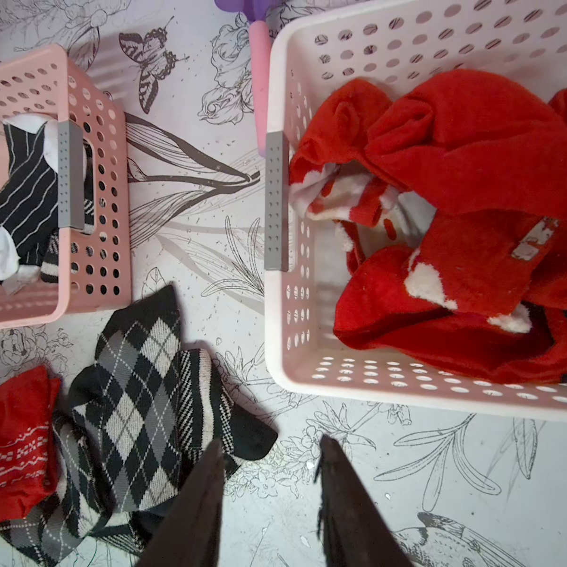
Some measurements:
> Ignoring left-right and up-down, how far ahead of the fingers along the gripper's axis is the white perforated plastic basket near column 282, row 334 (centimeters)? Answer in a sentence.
The axial distance from the jaws to the white perforated plastic basket near column 282, row 334 is 8.8 cm.
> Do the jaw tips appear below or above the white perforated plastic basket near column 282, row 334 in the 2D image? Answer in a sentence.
The jaw tips appear below the white perforated plastic basket near column 282, row 334 in the 2D image.
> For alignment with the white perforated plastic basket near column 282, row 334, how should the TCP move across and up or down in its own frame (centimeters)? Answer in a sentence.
The sideways and vertical offset from the gripper's axis to the white perforated plastic basket near column 282, row 334 is 0.5 cm right and 2.1 cm down.
